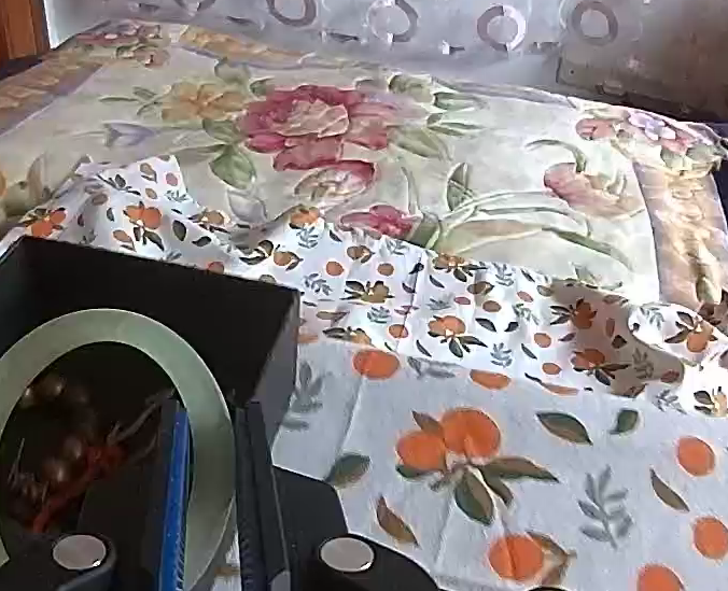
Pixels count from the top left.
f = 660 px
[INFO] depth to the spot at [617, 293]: 80.2 cm
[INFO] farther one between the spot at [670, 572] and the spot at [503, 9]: The spot at [503, 9]
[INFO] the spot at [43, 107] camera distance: 99.0 cm
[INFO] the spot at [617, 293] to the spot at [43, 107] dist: 93.1 cm
